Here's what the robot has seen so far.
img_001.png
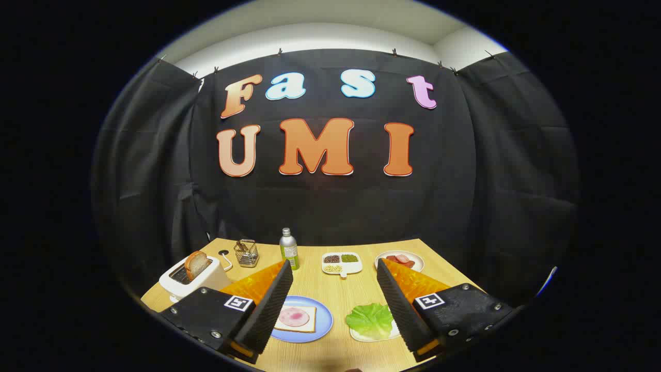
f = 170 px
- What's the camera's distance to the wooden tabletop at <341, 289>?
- 47.3 centimeters.
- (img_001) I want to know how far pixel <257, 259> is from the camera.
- 61.6 centimeters.
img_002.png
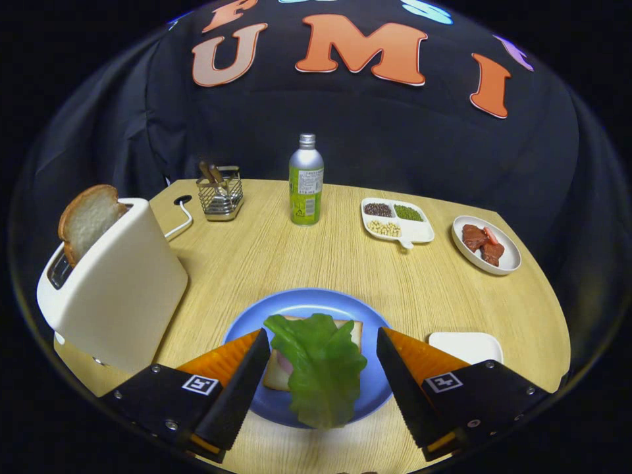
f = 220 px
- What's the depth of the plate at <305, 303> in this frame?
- 26.1 centimeters.
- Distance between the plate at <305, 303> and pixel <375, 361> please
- 12.1 centimeters.
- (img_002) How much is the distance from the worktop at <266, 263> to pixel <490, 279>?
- 43.8 centimeters.
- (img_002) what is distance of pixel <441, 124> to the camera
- 48.1 centimeters.
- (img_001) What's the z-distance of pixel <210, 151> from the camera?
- 82.0 centimeters.
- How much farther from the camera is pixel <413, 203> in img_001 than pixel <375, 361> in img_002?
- 64.6 centimeters.
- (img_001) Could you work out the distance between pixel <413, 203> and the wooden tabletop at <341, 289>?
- 62.7 centimeters.
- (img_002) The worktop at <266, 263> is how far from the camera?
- 34.5 centimeters.
